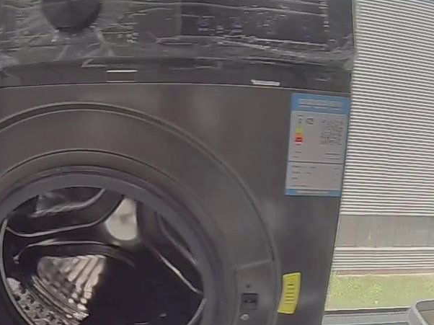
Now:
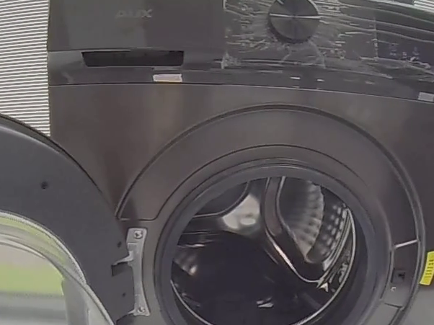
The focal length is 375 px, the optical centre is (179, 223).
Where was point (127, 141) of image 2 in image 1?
out of view
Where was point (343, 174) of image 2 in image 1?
[162, 182]
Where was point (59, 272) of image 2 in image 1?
out of view
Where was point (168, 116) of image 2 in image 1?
out of view
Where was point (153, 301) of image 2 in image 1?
out of view
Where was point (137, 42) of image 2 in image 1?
out of view
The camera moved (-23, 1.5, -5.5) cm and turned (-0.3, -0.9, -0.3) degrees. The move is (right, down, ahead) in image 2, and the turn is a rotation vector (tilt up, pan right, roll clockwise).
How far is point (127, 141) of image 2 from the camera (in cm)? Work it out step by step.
Same point in image 1: out of view, so can't triangulate
Estimated depth ≈ 45.1 cm
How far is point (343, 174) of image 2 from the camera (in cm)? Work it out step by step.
Same point in image 1: (162, 182)
Lens distortion: too large to triangulate
Estimated depth ≈ 46.3 cm
